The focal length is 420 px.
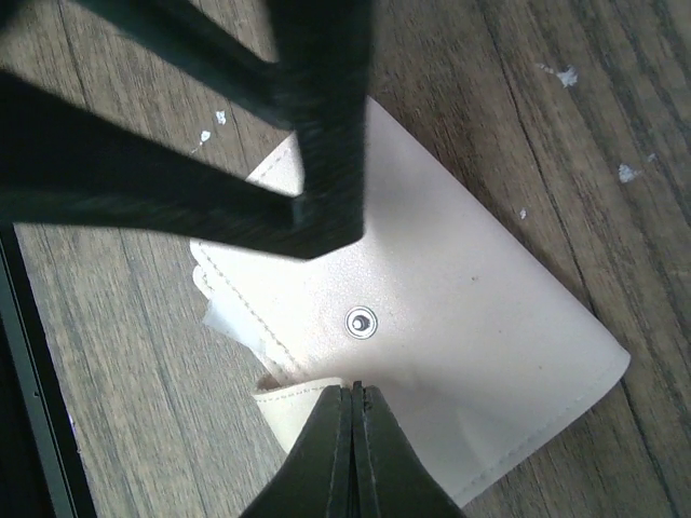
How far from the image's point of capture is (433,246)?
0.344ft

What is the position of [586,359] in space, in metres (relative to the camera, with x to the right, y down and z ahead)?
(0.060, 0.025, 0.102)

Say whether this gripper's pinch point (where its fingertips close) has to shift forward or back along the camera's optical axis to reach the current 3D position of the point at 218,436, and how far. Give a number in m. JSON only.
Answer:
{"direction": "forward", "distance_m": 0.045}

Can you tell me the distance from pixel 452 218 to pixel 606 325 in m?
0.058

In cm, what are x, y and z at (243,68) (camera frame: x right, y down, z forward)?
(-2.2, -4.2, 9.2)

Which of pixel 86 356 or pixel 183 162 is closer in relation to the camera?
pixel 183 162

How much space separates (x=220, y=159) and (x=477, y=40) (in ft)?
0.298

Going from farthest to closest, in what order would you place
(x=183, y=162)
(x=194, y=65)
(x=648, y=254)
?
1. (x=648, y=254)
2. (x=194, y=65)
3. (x=183, y=162)

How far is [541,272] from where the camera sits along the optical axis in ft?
0.354

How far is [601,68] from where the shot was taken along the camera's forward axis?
0.122 metres

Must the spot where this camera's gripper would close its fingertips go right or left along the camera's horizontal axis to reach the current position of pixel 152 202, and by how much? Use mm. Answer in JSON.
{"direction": "left", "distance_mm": 27}

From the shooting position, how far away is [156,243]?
0.146m

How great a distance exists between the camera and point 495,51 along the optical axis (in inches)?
5.03

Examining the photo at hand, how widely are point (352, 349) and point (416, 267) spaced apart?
0.085 feet

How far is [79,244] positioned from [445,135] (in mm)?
134

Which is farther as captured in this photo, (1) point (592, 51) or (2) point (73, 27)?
(2) point (73, 27)

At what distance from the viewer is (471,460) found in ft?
0.337

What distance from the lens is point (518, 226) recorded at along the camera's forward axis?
125mm

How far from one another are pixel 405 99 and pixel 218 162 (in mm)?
65

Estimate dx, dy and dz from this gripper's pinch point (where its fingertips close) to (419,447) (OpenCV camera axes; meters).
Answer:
(0.017, 0.013, 0.010)

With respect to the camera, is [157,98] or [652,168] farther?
[157,98]

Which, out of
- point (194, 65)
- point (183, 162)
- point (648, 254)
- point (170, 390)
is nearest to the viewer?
point (183, 162)

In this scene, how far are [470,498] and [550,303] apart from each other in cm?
5.2

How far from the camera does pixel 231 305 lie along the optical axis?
0.119 m

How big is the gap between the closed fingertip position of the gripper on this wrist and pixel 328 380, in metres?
0.010

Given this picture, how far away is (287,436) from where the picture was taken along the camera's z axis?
0.343ft

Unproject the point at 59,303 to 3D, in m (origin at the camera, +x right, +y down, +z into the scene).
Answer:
(-0.104, 0.016, 0.153)
